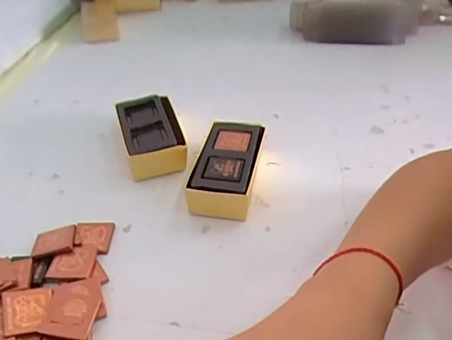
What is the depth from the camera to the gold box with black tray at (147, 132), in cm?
48.5
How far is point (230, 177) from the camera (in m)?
0.416
